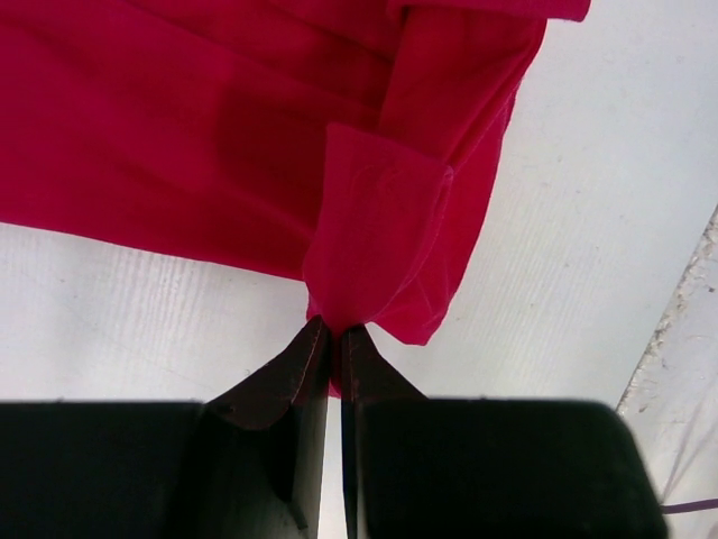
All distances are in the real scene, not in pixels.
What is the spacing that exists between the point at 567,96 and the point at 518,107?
0.105 ft

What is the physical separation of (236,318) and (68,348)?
8.5 centimetres

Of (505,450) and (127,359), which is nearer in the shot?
(505,450)

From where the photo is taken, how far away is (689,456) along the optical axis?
0.397m

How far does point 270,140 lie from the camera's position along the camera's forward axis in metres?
0.208

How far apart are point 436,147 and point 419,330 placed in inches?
3.34

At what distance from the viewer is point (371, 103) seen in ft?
0.683

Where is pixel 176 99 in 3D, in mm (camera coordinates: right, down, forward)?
(-78, -78, 192)

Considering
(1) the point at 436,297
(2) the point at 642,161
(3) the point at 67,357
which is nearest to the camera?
(1) the point at 436,297

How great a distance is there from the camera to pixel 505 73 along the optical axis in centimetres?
15.3

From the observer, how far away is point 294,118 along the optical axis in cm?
20.7

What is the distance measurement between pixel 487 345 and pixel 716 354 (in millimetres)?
224

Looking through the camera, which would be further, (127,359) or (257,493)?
(127,359)

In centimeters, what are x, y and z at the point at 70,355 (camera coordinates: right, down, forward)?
(-14.6, 4.0, 22.3)

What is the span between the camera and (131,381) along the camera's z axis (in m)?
0.237

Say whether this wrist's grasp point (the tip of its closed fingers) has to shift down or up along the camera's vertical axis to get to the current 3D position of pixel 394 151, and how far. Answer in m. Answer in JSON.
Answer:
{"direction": "up", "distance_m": 0.062}

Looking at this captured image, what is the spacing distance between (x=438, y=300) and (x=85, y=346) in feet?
0.591

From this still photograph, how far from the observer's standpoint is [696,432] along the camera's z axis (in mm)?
390

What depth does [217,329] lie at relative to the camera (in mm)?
240

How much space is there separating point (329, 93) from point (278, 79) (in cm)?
2.4

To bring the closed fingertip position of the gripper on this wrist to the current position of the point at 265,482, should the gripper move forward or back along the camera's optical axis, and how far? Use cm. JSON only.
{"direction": "back", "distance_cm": 8.4}

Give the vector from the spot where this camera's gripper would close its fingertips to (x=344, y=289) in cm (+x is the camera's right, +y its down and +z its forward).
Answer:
(0.3, -1.3, -0.9)

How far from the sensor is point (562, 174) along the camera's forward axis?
0.267 m

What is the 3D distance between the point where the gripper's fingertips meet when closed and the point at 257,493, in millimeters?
90

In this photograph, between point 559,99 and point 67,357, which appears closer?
point 67,357

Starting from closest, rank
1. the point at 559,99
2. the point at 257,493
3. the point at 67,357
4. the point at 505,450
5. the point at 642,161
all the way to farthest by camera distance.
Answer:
the point at 505,450 < the point at 257,493 < the point at 67,357 < the point at 559,99 < the point at 642,161

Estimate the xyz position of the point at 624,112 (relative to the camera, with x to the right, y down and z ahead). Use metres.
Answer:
(0.165, -0.100, 0.264)
